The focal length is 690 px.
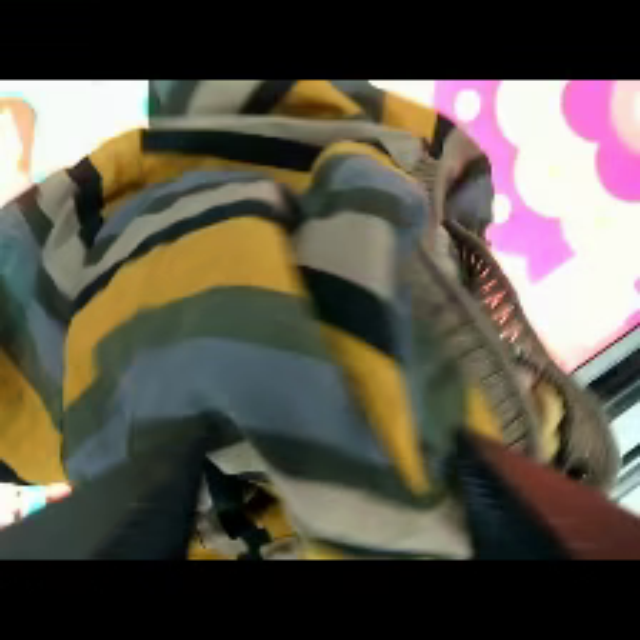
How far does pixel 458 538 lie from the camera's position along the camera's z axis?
0.105 meters

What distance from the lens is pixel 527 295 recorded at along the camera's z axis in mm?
408

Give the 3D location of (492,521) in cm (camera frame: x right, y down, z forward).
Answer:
(2.6, 2.6, 9.3)

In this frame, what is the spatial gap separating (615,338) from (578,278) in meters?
0.045

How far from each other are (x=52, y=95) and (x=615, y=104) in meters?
0.320

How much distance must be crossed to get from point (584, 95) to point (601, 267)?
101mm

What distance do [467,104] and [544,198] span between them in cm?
7.2

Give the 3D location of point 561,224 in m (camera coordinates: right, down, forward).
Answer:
(0.154, -0.064, 0.407)

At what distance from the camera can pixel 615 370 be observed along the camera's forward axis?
0.421 metres

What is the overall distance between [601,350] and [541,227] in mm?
85

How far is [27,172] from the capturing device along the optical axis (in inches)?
14.39

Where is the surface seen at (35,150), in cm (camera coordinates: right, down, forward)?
(-14.2, -9.7, 36.5)

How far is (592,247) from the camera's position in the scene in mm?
411

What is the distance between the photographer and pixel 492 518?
0.304 feet

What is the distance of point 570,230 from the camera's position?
40.8 cm

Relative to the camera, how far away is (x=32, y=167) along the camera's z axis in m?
0.365

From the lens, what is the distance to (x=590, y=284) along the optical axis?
1.356ft

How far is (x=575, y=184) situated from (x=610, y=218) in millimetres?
30
